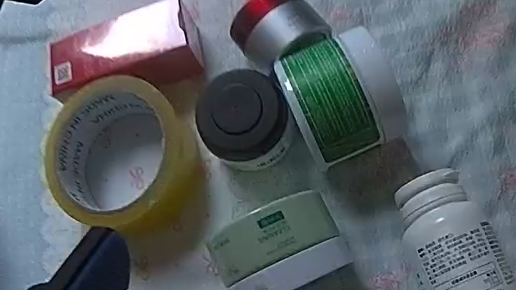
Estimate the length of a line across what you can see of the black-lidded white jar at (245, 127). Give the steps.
Actual span ~ 6.0 cm
Edge pixels: (226, 73), (261, 170)
Span in the image = sqrt((261 - 226)**2 + (170 - 73)**2) = 103 px
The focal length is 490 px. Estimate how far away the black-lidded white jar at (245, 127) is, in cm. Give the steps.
Distance = focal length * actual span / span in the image = 490 * 6.0 / 103 = 28.5 cm
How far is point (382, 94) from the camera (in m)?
0.253
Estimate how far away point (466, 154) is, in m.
0.294
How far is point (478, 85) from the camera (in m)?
0.310
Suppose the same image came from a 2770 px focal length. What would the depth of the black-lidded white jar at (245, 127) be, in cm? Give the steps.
Distance = focal length * actual span / span in the image = 2770 * 6.0 / 103 = 161.4 cm
